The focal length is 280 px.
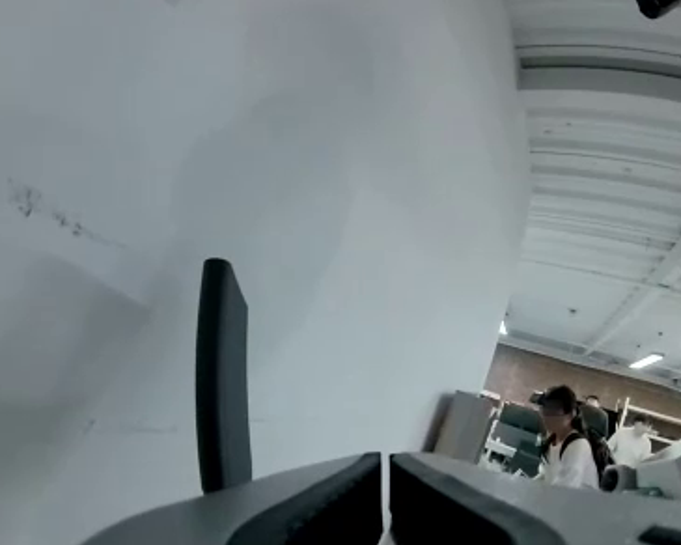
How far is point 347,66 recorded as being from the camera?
1.199 feet

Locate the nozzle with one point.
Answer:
(222,377)

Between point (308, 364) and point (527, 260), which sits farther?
point (527, 260)

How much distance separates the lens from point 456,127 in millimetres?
657

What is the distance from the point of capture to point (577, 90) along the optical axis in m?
0.972

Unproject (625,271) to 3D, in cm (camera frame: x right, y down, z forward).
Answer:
(287.8, -14.0, 202.9)

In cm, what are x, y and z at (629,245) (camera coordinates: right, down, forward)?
(255.0, -36.9, 177.0)

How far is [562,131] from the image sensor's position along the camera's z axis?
1402mm

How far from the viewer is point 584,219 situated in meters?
1.908

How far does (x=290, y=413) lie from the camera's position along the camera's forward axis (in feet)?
1.210

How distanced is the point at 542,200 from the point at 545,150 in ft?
1.917

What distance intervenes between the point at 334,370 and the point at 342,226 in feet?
0.731

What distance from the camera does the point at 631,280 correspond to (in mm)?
2056

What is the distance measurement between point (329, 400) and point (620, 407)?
613.7cm

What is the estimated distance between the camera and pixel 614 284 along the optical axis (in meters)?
2.249

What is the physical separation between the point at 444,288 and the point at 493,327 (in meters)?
0.913

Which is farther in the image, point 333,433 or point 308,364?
point 333,433
